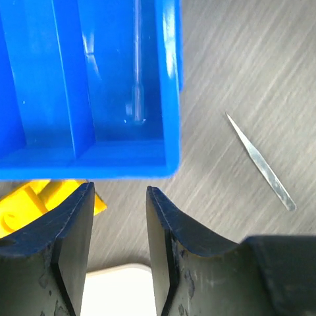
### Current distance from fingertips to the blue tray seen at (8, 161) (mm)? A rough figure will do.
around 157 mm

